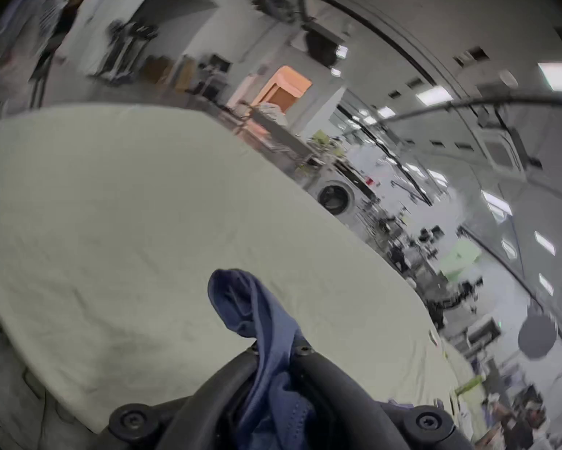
closer one? the spot at 199,86 / the spot at 152,313

spot at 152,313

What is the direct line distance between the spot at 205,242 and the spot at 276,232? (in cm) Roughly is fine.

24

So how far is the spot at 169,209 from the spot at 138,202? (in cm) Roughly is fine.

6

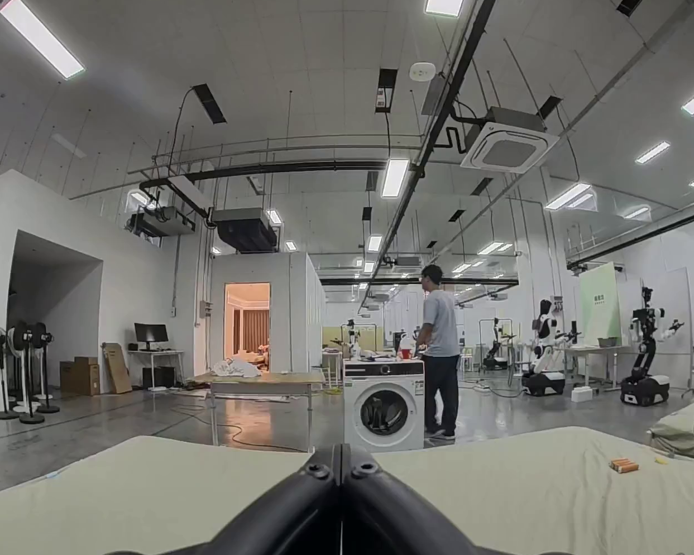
closer one? the spot at 505,401 / the spot at 353,397

spot at 353,397

What is the direct line distance between the spot at 148,99 and the spot at 505,401? (in cm) Roughly is fine.

825

So how far is the spot at 242,137 from the spot at 353,397? (in cm) Roughly is fine.

628

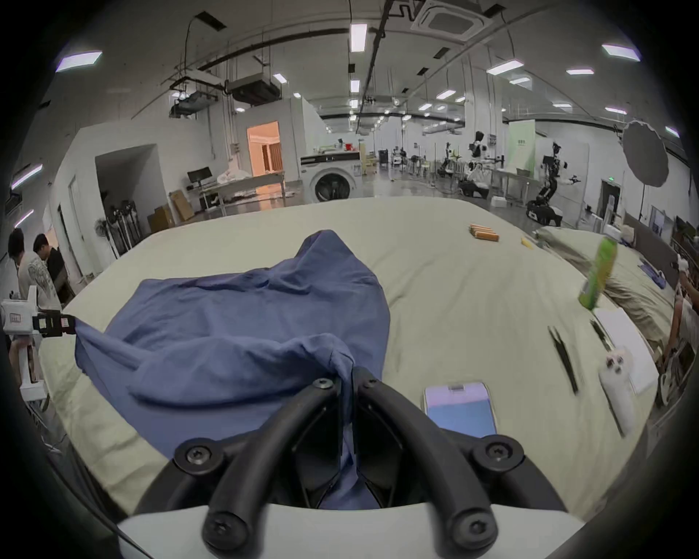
closer one? the spot at 499,174 / the spot at 396,364

spot at 396,364

What is the direct line distance between the spot at 499,174 and the spot at 448,381? (in cm) Roughly is fine.

536

So how far is the spot at 444,358 from the spot at 204,170? (in cm) Roughly is fine.

695

